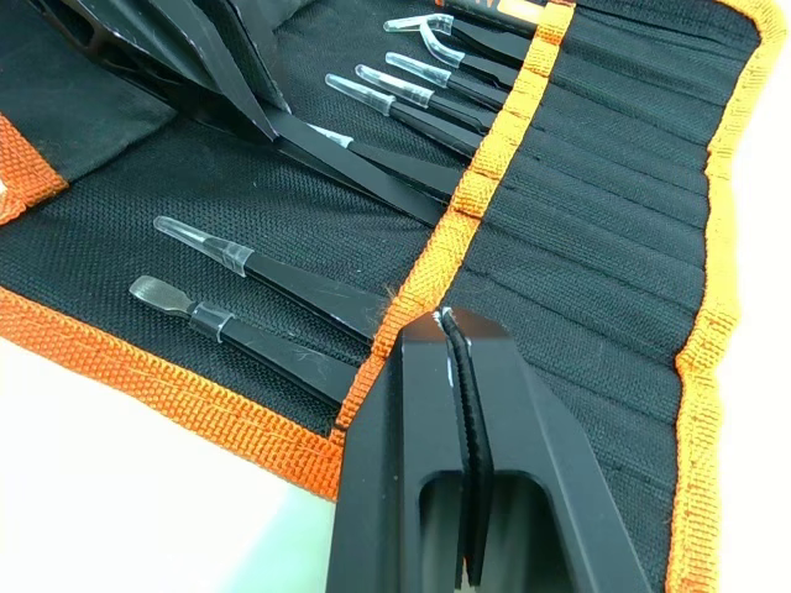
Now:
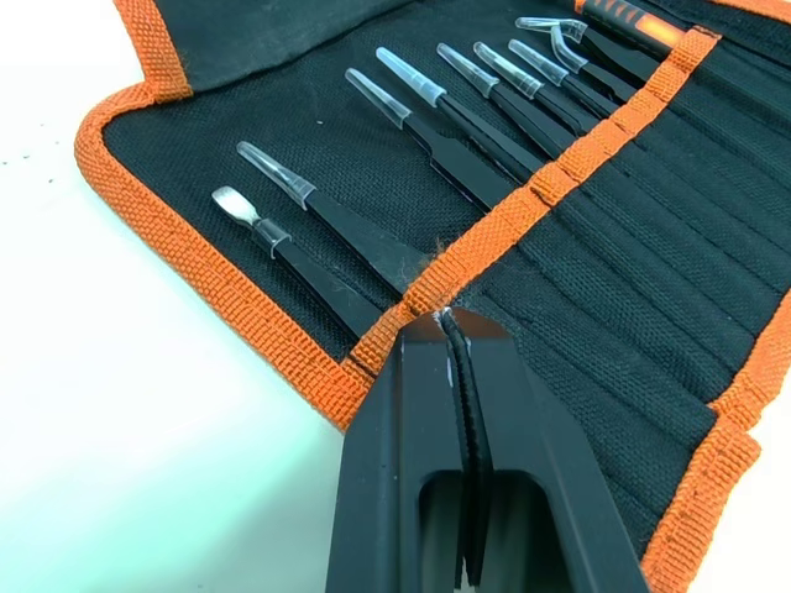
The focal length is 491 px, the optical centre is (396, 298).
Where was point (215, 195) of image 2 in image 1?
[134, 290]
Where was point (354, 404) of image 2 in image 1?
hidden
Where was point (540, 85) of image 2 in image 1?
[431, 93]
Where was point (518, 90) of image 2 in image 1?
[412, 103]
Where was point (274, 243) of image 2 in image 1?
[220, 326]
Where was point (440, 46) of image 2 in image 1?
[327, 76]
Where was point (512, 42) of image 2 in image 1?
[388, 56]
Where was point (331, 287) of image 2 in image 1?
[288, 356]
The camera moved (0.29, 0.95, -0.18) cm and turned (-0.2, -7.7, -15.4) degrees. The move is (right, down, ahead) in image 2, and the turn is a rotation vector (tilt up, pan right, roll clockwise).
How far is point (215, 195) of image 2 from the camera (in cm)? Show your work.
Same point in image 1: (134, 290)
Lens distortion: small
Without the rotation = (134, 290) rotated by (0.2, 7.7, 15.4) degrees = (224, 232)
Shift in y = 232 - 195 = 37 px
Pixels from centre = 232 - 298 = -66 px
Depth = (focal length * move down - pixels from centre * move ahead) / shift = (491 * 0.95 - (-66) * (-0.18)) / 37 = (466.45 - 11.88) / 37 = 454.57 / 37 = 12.3 cm
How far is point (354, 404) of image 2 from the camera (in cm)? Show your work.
Same point in image 1: hidden, so can't triangulate
Estimated depth ~ 9.8 cm
